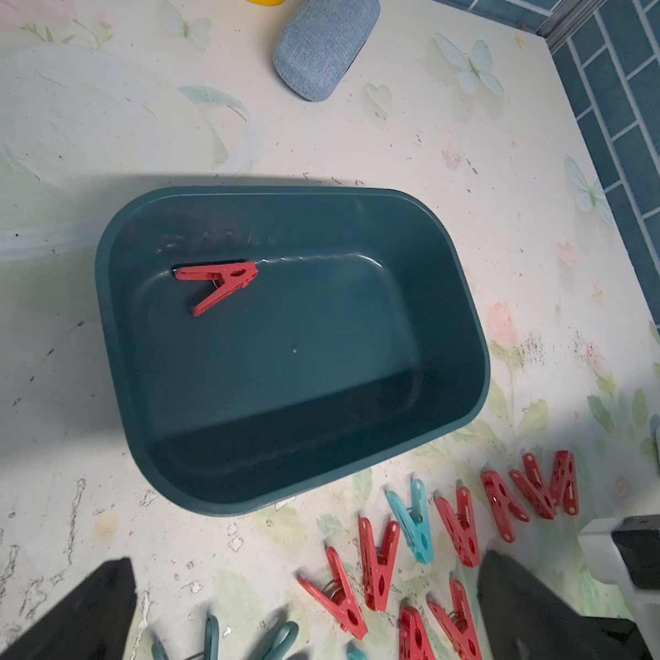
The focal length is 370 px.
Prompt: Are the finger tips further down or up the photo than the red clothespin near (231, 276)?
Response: Down.

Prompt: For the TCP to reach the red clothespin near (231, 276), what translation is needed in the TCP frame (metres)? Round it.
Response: Left 0.05 m; up 0.01 m; forward 0.19 m.

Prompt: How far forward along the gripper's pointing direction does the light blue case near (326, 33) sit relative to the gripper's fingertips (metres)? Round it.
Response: 0.34 m.

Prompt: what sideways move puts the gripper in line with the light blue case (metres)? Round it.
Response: Right 0.02 m.

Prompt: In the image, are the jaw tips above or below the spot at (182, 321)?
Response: Below.

